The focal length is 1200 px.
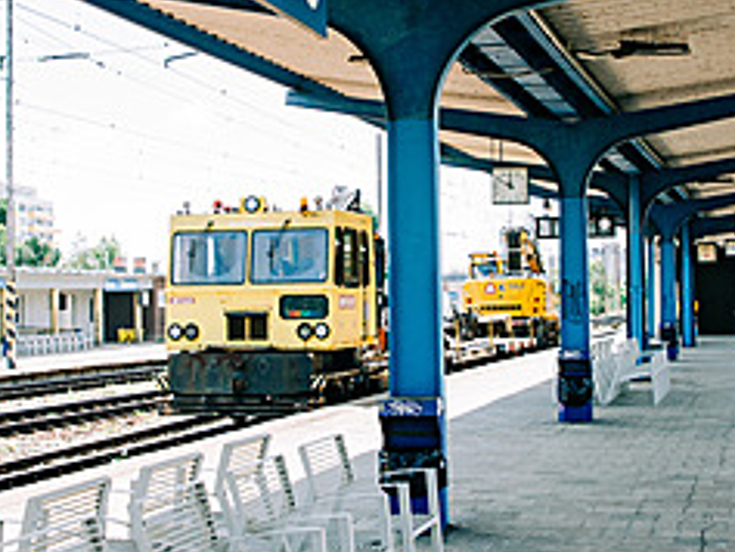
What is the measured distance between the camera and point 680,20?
1118 cm

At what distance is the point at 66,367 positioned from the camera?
28015 mm

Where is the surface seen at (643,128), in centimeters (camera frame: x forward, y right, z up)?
(1536, 359, 191)

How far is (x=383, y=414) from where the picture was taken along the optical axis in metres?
7.97

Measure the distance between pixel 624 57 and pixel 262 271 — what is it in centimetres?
557

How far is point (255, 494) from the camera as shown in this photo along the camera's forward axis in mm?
6005

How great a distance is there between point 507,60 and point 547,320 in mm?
23320

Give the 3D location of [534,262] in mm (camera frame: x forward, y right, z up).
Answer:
(33665, 4749, 399)

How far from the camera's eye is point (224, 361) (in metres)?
15.0

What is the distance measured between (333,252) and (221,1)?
826 cm

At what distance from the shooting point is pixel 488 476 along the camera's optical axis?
10.2m

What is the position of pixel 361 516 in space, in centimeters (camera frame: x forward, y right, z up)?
(595, -2, -118)

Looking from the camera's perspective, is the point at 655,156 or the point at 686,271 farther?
the point at 686,271

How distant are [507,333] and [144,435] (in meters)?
22.3

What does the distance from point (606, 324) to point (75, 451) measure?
43.0 metres

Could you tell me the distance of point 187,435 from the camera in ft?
44.5

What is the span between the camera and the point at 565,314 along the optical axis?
1536 centimetres

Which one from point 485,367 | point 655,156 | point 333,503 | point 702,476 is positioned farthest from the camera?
point 485,367

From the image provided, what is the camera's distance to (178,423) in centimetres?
1509

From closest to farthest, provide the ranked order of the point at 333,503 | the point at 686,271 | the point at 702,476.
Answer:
1. the point at 333,503
2. the point at 702,476
3. the point at 686,271

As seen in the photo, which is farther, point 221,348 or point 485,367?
point 485,367

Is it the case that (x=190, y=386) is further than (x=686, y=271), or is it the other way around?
(x=686, y=271)

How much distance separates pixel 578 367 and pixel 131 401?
22.1ft
